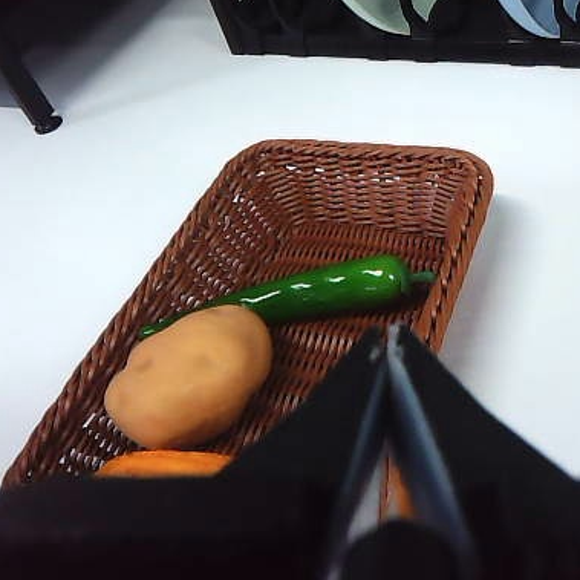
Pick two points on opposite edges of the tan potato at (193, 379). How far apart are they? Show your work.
True size ≈ 6.3 cm
Opposite edges: (161, 331), (226, 427)
Apparent size = √((226 − 161)² + (427 − 331)²) = 116 px
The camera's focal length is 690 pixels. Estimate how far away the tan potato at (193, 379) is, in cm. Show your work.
Depth = focal length × true size ÷ apparent size = 690 × 6.3 ÷ 116 = 37.5 cm
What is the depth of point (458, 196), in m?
0.440
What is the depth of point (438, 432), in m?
0.088
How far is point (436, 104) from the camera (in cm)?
60.3
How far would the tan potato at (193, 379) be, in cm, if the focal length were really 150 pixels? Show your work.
Depth = focal length × true size ÷ apparent size = 150 × 6.3 ÷ 116 = 8.1 cm
